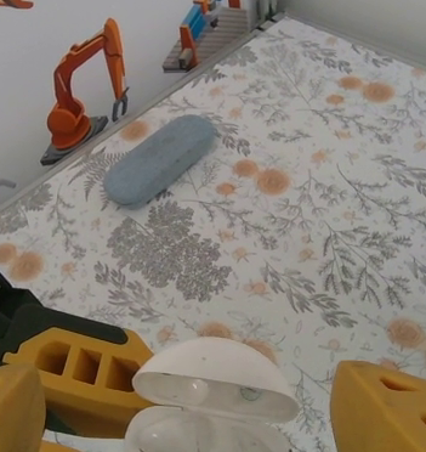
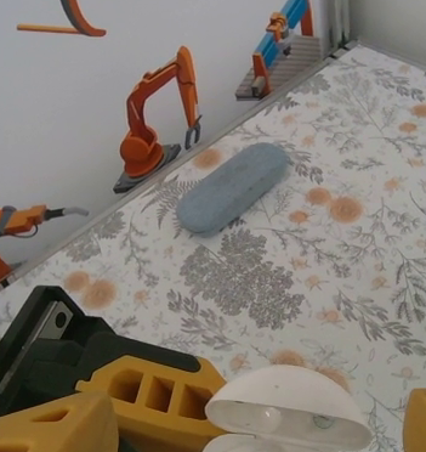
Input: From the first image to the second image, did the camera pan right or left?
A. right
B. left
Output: B
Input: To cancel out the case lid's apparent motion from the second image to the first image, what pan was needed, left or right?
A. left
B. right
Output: A
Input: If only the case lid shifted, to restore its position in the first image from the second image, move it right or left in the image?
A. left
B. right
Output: A
